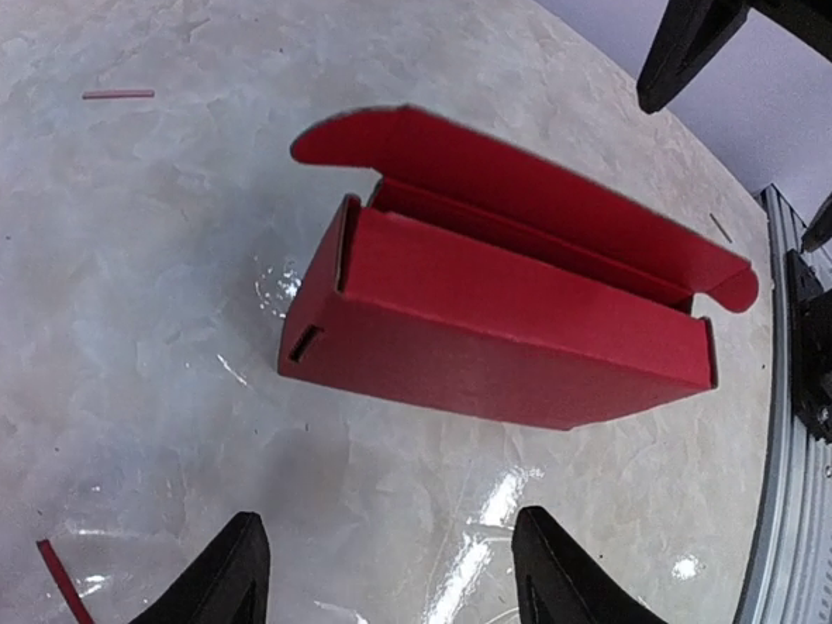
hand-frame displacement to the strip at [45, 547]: Left: 10.7 cm, down: 3.7 cm, forward: 0.6 cm.
